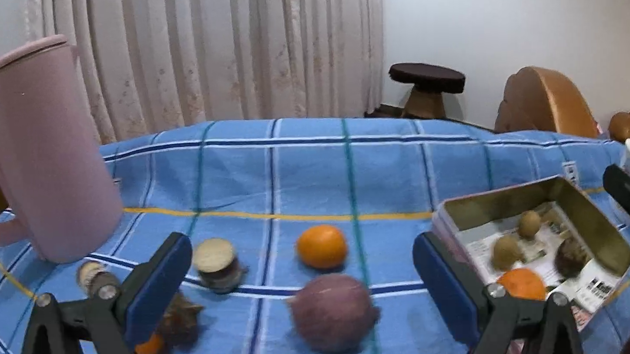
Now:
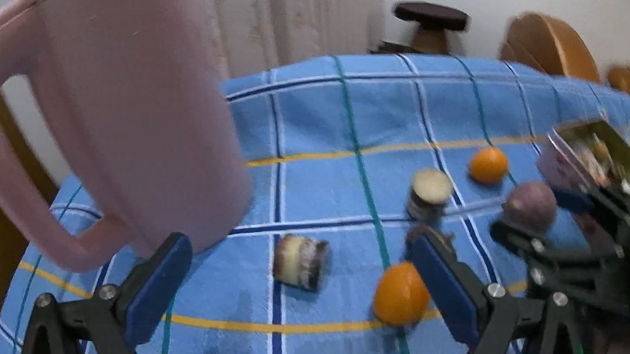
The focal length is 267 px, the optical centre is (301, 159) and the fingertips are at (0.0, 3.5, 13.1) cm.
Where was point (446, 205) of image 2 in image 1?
[222, 278]
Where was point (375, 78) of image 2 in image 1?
[231, 143]
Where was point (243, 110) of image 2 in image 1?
[132, 165]
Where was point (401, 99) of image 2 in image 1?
[252, 165]
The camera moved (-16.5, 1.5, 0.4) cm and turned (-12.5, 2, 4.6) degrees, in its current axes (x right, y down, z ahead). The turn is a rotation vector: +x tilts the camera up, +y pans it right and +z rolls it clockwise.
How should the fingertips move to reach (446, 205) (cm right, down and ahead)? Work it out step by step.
Same point in image 1: (222, 278)
Lens distortion: too large to triangulate
Depth by eye ≈ 17.8 cm
Right of the camera ≈ 11.0 cm
Down from the camera ≈ 3.5 cm
From the fingertips = (right, down, depth) - fingertips = (11.0, 3.5, 17.8) - (0.0, 3.5, 13.1) = (11.0, 0.0, 4.7) cm
If I closed now, would that point be between the fingertips? no
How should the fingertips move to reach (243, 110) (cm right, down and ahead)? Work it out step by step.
Same point in image 1: (132, 165)
Lens distortion: too large to triangulate
Depth by eye ≈ 27.9 cm
Right of the camera ≈ -6.2 cm
Down from the camera ≈ -5.2 cm
From the fingertips = (right, down, depth) - fingertips = (-6.2, -5.2, 27.9) - (0.0, 3.5, 13.1) = (-6.2, -8.7, 14.8) cm
If I closed now, would that point be between the fingertips? no
